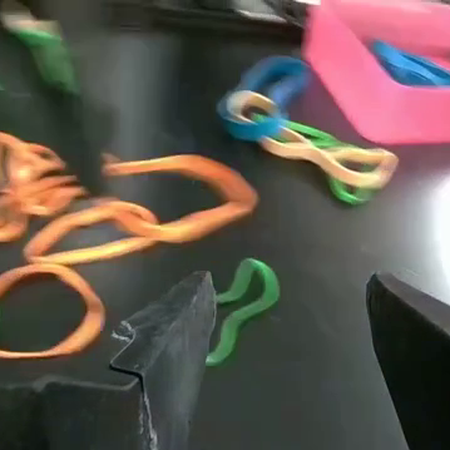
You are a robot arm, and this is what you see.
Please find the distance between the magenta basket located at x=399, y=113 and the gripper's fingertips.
Estimated at 302 mm.

